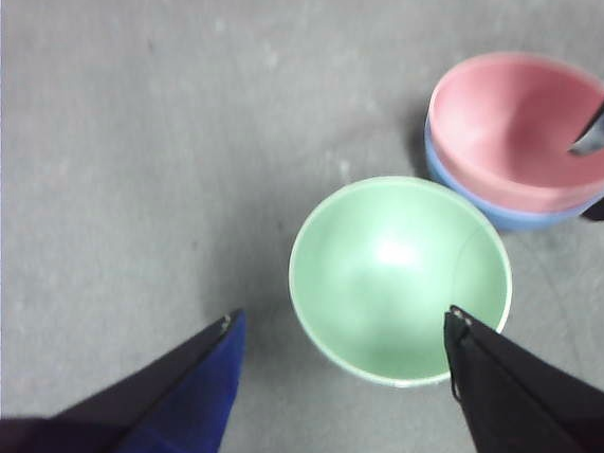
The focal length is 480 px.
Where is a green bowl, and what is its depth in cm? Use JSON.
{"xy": [398, 274], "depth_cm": 38.7}
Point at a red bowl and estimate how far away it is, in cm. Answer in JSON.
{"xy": [524, 124], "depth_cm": 43.9}
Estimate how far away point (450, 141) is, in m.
0.429
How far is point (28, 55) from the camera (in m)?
0.510
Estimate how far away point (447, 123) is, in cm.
41.7
